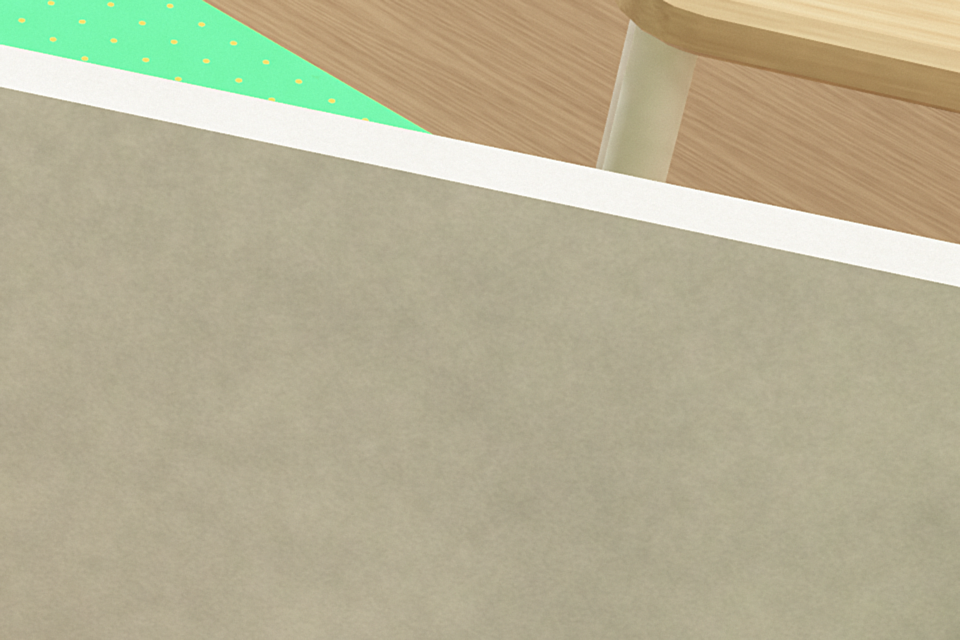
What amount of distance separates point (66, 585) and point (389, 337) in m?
0.070

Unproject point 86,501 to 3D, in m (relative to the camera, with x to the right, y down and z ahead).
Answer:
(-0.052, 0.024, 0.332)

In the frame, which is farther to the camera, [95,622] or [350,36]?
[350,36]

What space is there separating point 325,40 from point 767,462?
1.421 meters

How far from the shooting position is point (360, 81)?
1.681 m

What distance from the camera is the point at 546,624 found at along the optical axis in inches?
13.18

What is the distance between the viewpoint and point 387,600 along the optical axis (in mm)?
336

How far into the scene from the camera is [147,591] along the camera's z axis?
342mm

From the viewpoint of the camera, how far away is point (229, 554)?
33.5 centimetres

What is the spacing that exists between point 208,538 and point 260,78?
0.330 meters

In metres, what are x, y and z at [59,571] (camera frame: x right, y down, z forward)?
(-0.057, 0.034, 0.342)

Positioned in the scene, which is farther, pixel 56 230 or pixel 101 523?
pixel 101 523

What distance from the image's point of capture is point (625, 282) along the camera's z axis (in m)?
0.293

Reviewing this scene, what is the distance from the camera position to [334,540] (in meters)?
0.330

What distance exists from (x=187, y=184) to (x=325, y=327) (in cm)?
2.6

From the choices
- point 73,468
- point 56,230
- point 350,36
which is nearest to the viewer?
point 56,230

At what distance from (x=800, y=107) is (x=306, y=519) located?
143.5 centimetres

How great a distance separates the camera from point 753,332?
295 mm

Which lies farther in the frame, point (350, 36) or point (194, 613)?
point (350, 36)

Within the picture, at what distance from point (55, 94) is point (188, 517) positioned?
69 mm

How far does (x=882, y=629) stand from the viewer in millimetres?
326

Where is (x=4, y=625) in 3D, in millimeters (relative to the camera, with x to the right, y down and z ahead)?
(-67, 43, 352)

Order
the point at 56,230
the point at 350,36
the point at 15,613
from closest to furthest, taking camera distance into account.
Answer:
the point at 56,230, the point at 15,613, the point at 350,36
